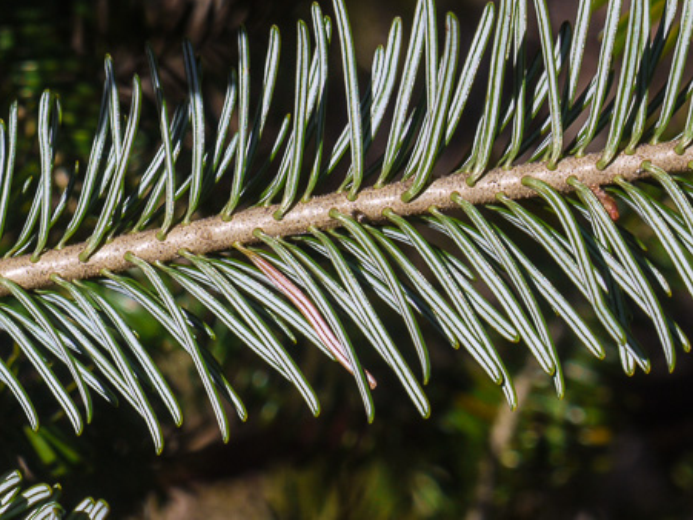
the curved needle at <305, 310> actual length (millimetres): 21
